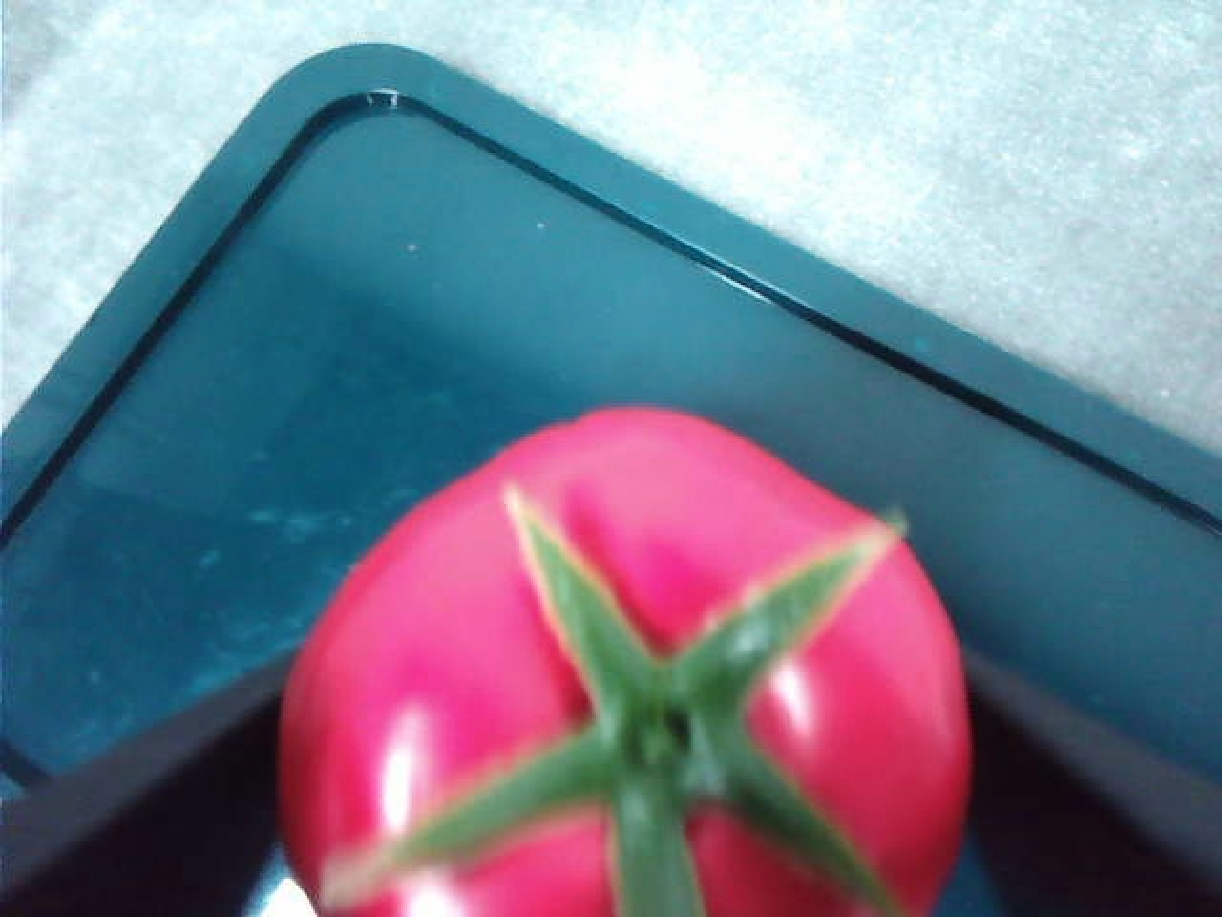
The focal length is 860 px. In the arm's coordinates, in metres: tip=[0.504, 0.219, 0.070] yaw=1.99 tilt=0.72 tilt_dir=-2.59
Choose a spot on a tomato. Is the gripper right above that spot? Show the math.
Tomato: at (634, 677)
Going straight down, the gripper lands at: (633, 662)
Error right in the image ≈ 0.004 m
Error up in the image ≈ -0.005 m
Image right, in the arm's axes = (cos(yaw), sin(yaw)) = (cos(1.99), sin(1.99)) = (-0.407, 0.913)
Image up, in the arm's axes = (-sin(yaw), cos(yaw)) = (-0.913, -0.407)
Move = error right · image right + error up · image up = 0.004 · (-0.407, 0.913) + (-0.005) · (-0.913, -0.407) = (0.003, 0.006) m
Target = tip + move = (0.504, 0.219) + (0.003, 0.006) = (0.507, 0.225) m
Distance to move = √(0.003² + 0.006²) = 0.007 m
Lined up (within 0.02 m)? 0.007 < 0.02, so yes
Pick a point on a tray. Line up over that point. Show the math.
Tray: at (405, 276)
Going straight down, the gripper lands at: (633, 662)
Error right in the image ≈ -0.046 m
Error up in the image ≈ 0.075 m
Image right, in the arm's axes = (cos(yaw), sin(yaw)) = (cos(1.99), sin(1.99)) = (-0.407, 0.913)
Image up, in the arm's axes = (-sin(yaw), cos(yaw)) = (-0.913, -0.407)
Move = error right · image right + error up · image up = -0.046 · (-0.407, 0.913) + 0.075 · (-0.913, -0.407) = (-0.050, -0.073) m
Target = tip + move = (0.504, 0.219) + (-0.050, -0.073) = (0.454, 0.146) m
Distance to move = √((-0.050)² + (-0.073)²) = 0.088 m
Lined up before the move (within 0.02 m)? 0.088 ≥ 0.02, so no
